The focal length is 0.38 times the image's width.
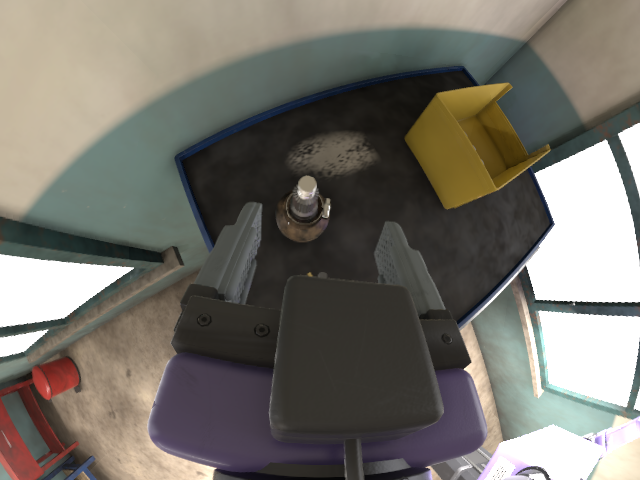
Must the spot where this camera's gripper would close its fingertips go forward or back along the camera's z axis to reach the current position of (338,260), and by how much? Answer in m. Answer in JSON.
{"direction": "forward", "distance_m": 0.180}

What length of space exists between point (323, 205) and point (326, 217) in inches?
0.57

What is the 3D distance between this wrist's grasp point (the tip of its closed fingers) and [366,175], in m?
0.233

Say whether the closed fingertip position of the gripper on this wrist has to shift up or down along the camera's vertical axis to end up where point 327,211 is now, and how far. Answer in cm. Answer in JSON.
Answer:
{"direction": "up", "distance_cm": 2.5}

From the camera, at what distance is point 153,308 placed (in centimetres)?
115.3

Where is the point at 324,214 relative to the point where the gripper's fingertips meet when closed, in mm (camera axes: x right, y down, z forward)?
(4, -22, 113)

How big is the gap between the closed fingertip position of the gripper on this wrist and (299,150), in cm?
23.7

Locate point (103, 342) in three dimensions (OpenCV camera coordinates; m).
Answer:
(-1.448, 0.686, 1.063)

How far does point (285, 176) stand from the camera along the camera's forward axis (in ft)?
1.135

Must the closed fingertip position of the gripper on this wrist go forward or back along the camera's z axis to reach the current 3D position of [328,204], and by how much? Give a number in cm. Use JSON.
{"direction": "forward", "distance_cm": 11.5}

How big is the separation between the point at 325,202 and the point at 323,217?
0.061ft

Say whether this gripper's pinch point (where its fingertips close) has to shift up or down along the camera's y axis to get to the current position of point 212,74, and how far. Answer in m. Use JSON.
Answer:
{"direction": "up", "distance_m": 0.191}

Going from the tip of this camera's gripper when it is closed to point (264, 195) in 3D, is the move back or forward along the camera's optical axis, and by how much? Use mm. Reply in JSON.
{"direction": "forward", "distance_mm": 181}

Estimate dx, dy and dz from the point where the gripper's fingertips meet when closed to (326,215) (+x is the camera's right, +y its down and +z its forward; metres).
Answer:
(0.006, -0.021, 0.113)

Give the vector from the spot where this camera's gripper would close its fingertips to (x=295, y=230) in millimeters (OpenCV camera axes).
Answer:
(-30, -5, 130)

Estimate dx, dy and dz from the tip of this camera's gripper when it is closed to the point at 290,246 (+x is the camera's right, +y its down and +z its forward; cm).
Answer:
(-4.2, 1.6, 17.5)

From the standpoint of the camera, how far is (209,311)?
2.63 inches

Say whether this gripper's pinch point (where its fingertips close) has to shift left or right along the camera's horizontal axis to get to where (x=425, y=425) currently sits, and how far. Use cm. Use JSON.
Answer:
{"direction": "right", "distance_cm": 1.8}

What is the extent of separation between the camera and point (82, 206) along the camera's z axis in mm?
261
